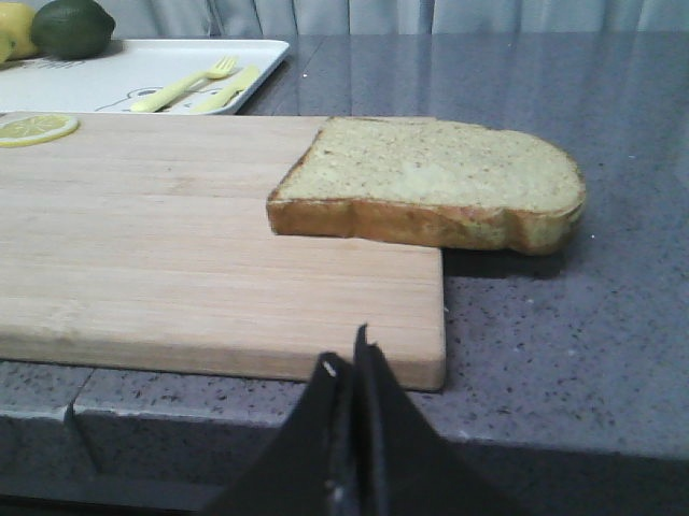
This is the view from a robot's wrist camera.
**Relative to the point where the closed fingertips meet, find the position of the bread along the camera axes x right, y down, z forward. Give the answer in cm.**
(4.0, -6.2, 13.6)

